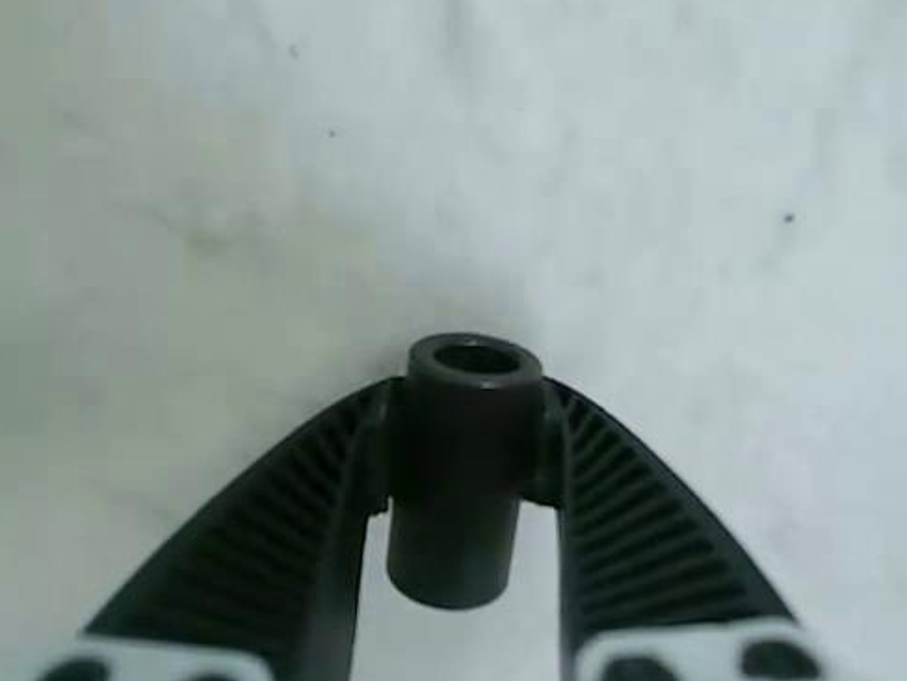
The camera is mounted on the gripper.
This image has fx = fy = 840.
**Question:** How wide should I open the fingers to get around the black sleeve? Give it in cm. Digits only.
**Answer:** 1.8

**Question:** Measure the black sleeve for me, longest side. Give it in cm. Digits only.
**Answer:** 3.8

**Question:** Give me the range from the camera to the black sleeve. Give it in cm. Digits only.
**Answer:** 10.9

